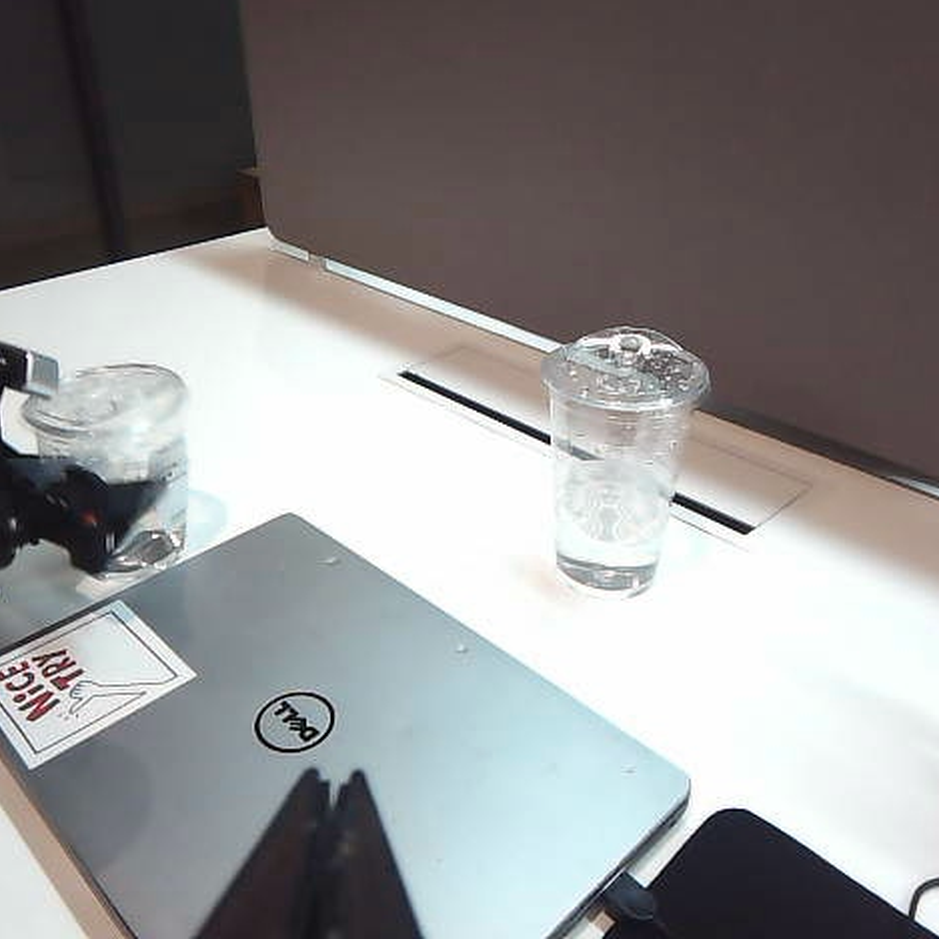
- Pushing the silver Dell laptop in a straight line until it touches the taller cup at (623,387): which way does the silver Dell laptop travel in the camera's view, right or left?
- Right.
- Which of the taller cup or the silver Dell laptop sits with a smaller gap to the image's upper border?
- The taller cup.
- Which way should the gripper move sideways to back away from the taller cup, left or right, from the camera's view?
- Left.
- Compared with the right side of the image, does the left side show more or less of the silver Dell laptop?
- More.
